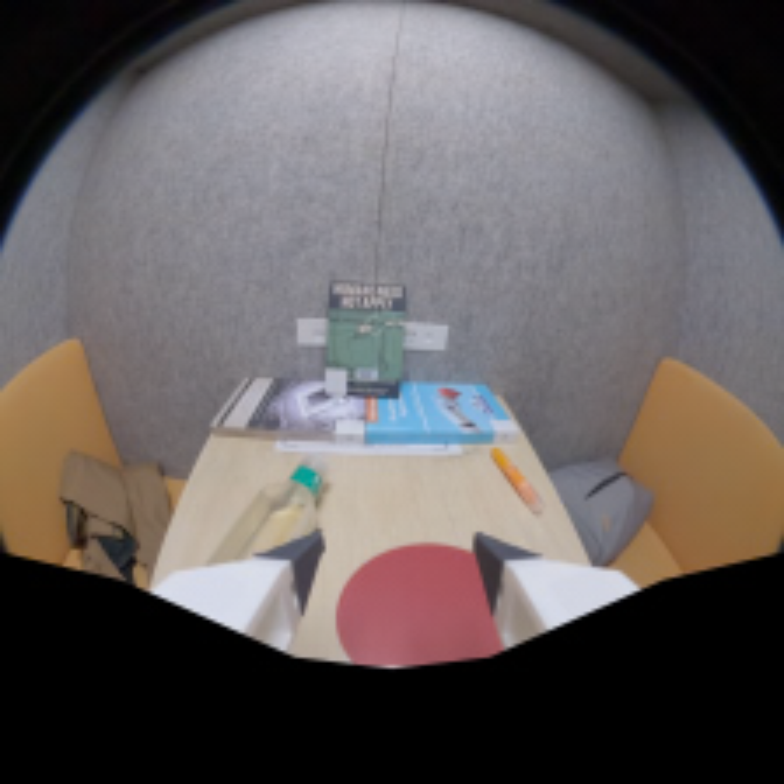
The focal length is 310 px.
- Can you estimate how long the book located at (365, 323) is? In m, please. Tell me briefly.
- 0.198 meters, roughly.
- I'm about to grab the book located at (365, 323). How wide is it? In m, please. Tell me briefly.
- That'd be about 0.133 meters.
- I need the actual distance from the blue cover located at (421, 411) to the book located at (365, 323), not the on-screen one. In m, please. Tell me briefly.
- Just about 0.184 meters.
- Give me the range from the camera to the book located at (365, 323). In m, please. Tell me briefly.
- Maybe 0.536 meters.
